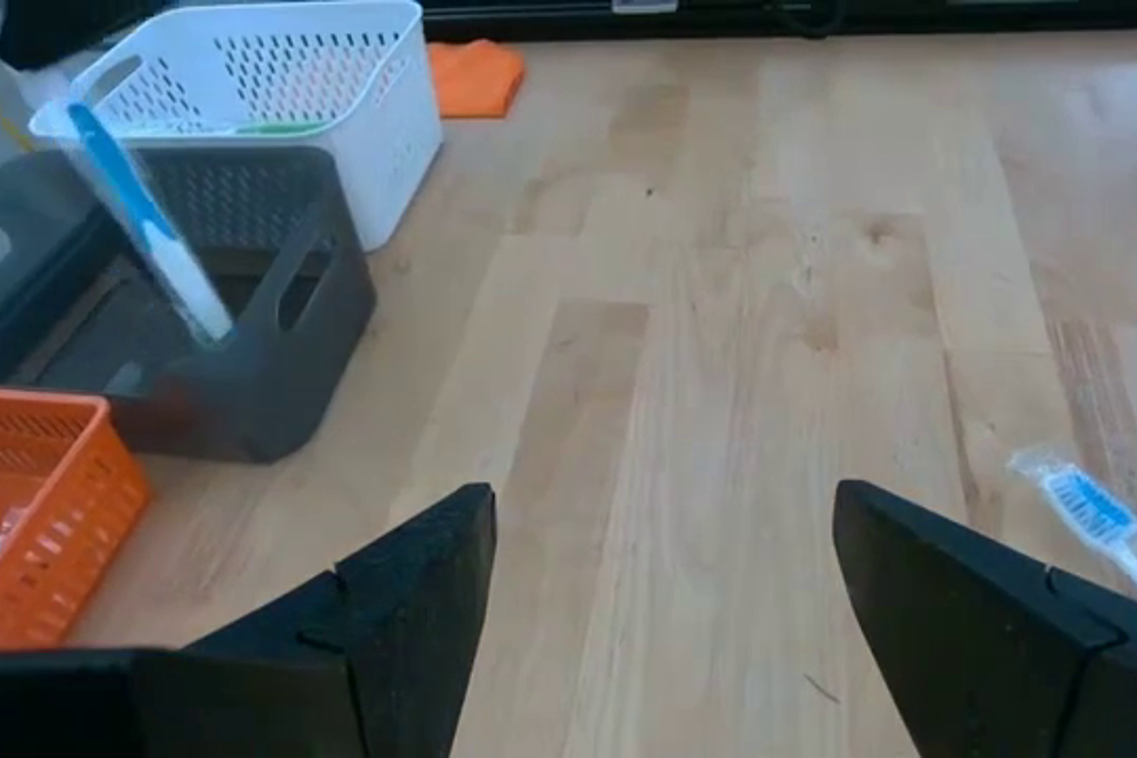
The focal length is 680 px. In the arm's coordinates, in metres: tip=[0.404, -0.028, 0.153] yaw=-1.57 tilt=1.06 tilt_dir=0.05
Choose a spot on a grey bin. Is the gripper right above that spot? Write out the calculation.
Grey bin: at (60, 323)
Spot straight below the gripper: (665, 746)
Gap right in the picture: about -0.337 m
Gap up in the picture: about 0.225 m
Picture right, in the arm's axes = (cos(yaw), sin(yaw)) = (cos(-1.57), sin(-1.57)) = (0.001, -1.000)
Picture up, in the arm's axes = (-sin(yaw), cos(yaw)) = (1.000, 0.001)
Move = gap right * picture right + gap up * picture up = -0.337 * (0.001, -1.000) + 0.225 * (1.000, 0.001) = (0.225, 0.337) m
Target = tip + move = (0.404, -0.028) + (0.225, 0.337) = (0.629, 0.309) m
Length of the move = sqrt(0.225^2 + 0.337^2) = 0.405 m
Lined up (within 0.02 m)? 0.405 >= 0.02, so no
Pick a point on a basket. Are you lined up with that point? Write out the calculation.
Basket: at (17, 449)
Spot straight below the gripper: (665, 746)
Gap right in the picture: about -0.286 m
Gap up in the picture: about 0.120 m
Picture right, in the arm's axes = (cos(yaw), sin(yaw)) = (cos(-1.57), sin(-1.57)) = (0.001, -1.000)
Picture up, in the arm's axes = (-sin(yaw), cos(yaw)) = (1.000, 0.001)
Move = gap right * picture right + gap up * picture up = -0.286 * (0.001, -1.000) + 0.120 * (1.000, 0.001) = (0.120, 0.286) m
Target = tip + move = (0.404, -0.028) + (0.120, 0.286) = (0.524, 0.258) m
Length of the move = sqrt(0.120^2 + 0.286^2) = 0.310 m
Lined up (within 0.02 m)? 0.310 >= 0.02, so no
